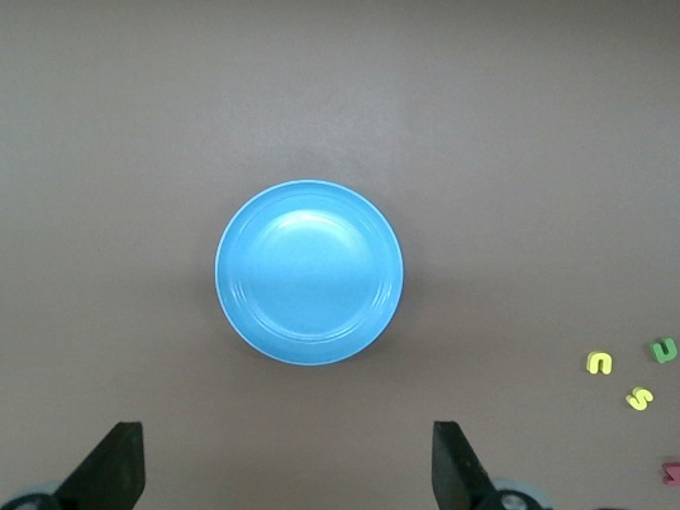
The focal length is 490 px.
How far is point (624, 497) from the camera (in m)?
0.56
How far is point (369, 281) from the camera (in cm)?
53.1
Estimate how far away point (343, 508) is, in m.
0.57
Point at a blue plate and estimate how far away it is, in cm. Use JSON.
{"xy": [309, 266], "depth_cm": 53.2}
